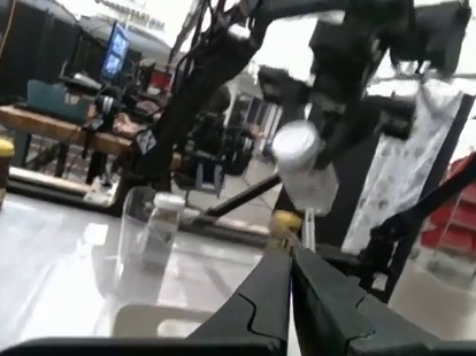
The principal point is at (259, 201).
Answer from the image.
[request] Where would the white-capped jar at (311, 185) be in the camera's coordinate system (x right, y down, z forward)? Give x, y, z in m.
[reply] (0.055, -0.016, 0.392)
